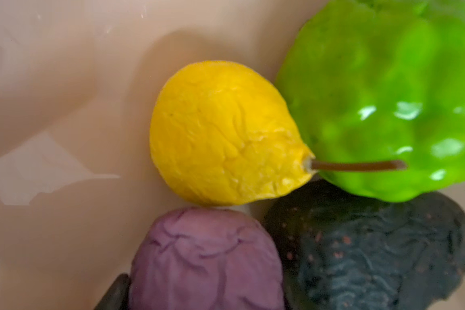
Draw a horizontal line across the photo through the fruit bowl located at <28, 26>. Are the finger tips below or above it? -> In the photo, the finger tips are below the fruit bowl located at <28, 26>.
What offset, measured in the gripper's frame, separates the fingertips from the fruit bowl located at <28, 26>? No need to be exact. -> Your fingertips get to the fruit bowl located at <28, 26> if you move the hand 45 millimetres left, 79 millimetres up and 16 millimetres forward.
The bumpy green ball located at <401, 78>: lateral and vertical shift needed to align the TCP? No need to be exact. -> Aiming the tool tip at the bumpy green ball located at <401, 78> without moving forward requires 54 millimetres right and 67 millimetres up.
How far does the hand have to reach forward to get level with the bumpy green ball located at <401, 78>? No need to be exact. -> Along the tool axis, the bumpy green ball located at <401, 78> sits beyond the tool tip by 8 millimetres.
